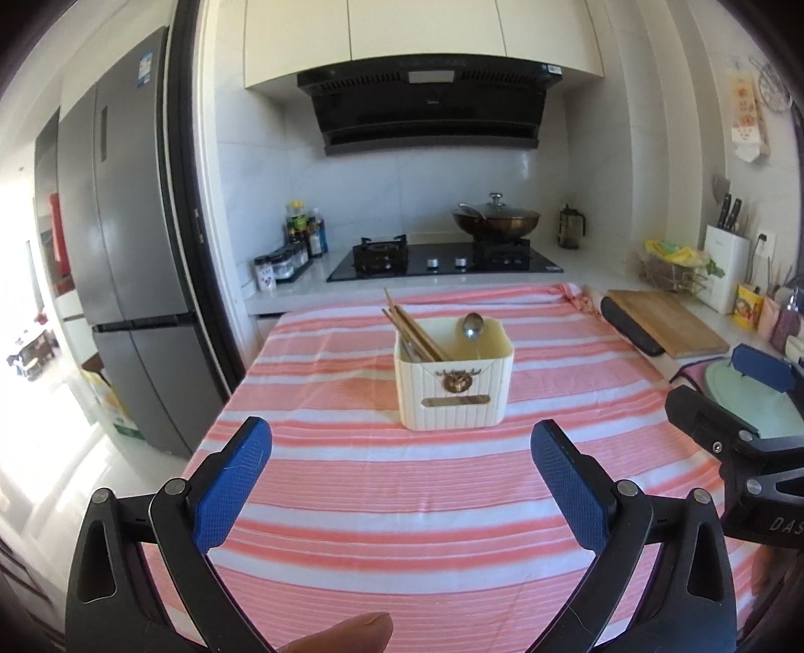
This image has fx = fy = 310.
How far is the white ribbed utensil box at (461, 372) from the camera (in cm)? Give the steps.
True size ≈ 15.3 cm
Endpoints: (395, 375), (511, 371)
Size in the image = √((511 - 395)² + (375 - 371)²) = 116 px
Distance = focal length × true size / size in the image = 310 × 15.3 / 116 = 40.9 cm
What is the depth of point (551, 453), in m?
0.088
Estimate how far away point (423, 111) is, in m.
0.935
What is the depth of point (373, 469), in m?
0.385
